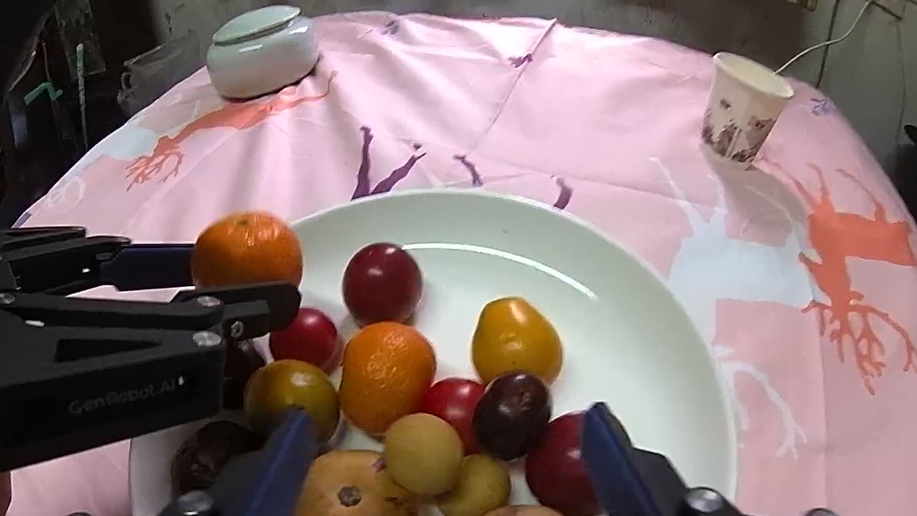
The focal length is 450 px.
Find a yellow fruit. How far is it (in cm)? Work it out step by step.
Position in the image: (515, 336)
Endpoints: (473, 339), (560, 342)
Apparent size = sqrt((560 - 473)**2 + (342 - 339)**2) = 87 px
Physical size ~ 3.6 cm
Depth = focal length * physical size / apparent size = 450 * 3.6 / 87 = 18.6 cm
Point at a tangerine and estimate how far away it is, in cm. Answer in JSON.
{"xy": [246, 247], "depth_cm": 16.0}
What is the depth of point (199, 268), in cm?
16.0
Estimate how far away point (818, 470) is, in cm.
15.5
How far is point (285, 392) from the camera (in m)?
0.163
